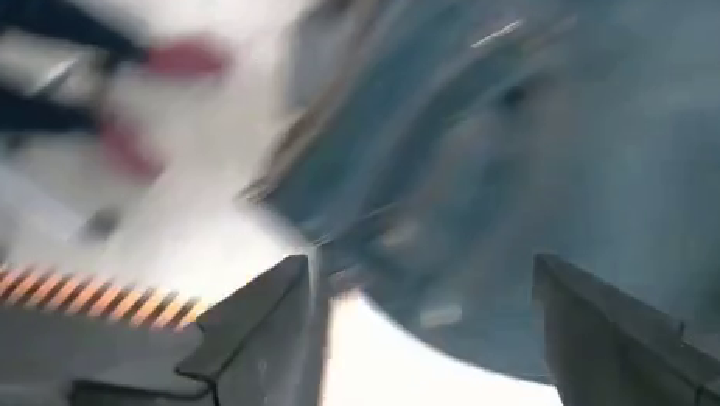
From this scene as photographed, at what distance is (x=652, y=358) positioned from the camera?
0.069m

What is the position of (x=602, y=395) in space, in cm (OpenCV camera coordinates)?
(4.0, 3.2, 8.2)

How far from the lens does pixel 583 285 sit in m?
0.090

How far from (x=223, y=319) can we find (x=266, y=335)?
0.038ft

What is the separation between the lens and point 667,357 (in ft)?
0.219

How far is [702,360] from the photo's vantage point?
0.063m

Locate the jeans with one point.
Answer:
[650,114]

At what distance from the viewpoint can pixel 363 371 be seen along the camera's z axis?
28.5 centimetres

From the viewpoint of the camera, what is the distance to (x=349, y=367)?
287 mm

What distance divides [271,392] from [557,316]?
2.22 inches

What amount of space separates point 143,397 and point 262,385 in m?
0.037

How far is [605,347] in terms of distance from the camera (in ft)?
0.267

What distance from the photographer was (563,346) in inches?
3.81

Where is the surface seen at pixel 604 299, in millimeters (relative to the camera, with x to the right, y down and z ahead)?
(41, 16, 84)
